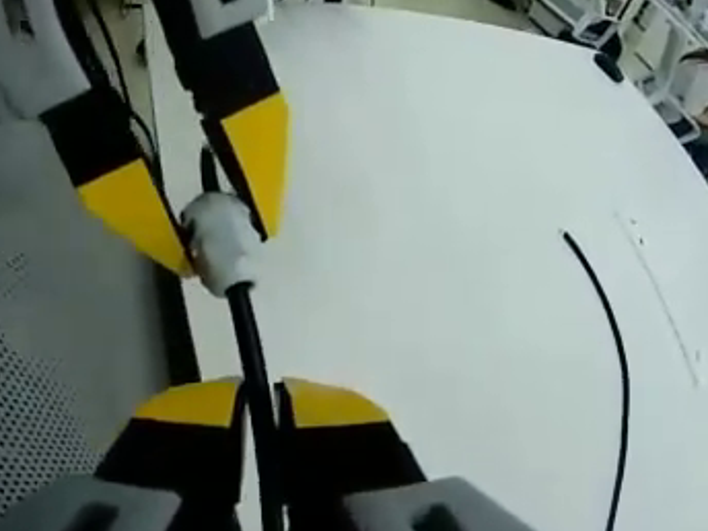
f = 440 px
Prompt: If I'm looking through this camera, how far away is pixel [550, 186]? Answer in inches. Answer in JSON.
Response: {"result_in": 20.1}

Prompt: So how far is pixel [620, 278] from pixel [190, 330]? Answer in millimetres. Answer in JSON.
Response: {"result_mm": 488}

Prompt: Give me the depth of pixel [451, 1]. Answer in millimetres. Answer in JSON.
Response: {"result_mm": 2767}

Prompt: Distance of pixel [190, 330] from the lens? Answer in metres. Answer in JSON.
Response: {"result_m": 0.278}

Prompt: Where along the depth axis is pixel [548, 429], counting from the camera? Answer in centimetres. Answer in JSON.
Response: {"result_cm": 33.7}

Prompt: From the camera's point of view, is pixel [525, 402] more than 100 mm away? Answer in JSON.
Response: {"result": true}

